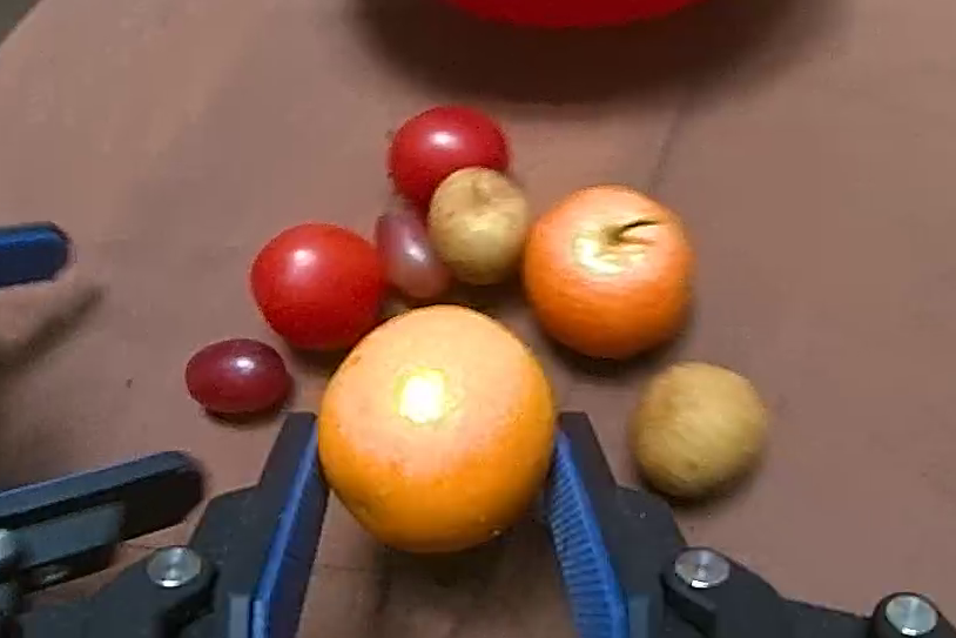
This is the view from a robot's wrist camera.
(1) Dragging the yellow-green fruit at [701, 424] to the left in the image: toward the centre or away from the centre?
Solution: toward the centre
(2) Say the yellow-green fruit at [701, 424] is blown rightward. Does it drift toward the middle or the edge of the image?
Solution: the edge
